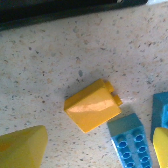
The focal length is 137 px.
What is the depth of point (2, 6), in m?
0.085
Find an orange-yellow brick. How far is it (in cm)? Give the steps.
Location: (91, 105)
Opposite edges: (72, 119), (112, 94)
Size in the image = √((112 - 72)² + (119 - 94)²) = 47 px
Real size ≈ 3.9 cm
Distance from the camera = focal length · real size / size in the image = 137 · 3.9 / 47 = 11.4 cm
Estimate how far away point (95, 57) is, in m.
0.110
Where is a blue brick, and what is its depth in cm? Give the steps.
Location: (132, 140)
Opposite edges: (114, 148), (146, 139)
Size in the image = √((146 - 114)² + (148 - 139)²) = 33 px
Real size ≈ 3.2 cm
Distance from the camera = focal length · real size / size in the image = 137 · 3.2 / 33 = 13.3 cm
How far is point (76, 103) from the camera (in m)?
0.107
